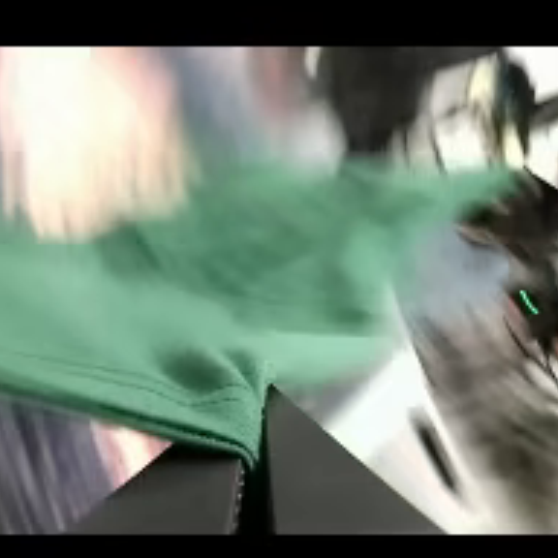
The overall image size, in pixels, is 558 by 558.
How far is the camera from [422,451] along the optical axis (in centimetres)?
107.1

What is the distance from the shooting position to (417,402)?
112.8cm

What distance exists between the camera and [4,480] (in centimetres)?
50.9

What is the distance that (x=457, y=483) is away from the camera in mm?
1106

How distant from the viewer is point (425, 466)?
1.056 metres

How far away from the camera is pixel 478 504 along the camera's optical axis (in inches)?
44.07

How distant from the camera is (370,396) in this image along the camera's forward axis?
101.9 centimetres

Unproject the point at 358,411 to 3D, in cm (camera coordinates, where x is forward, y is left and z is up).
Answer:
(97.3, -11.1, -18.5)

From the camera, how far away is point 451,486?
109.4cm

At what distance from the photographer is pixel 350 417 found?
3.111 ft
